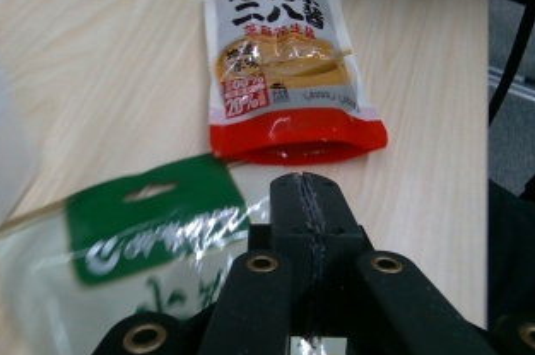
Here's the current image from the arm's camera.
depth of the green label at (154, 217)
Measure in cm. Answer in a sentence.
The distance between the lens and the green label at (154, 217) is 16 centimetres.
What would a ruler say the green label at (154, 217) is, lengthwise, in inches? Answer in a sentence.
Tip to tip, the green label at (154, 217) measures about 3 inches.
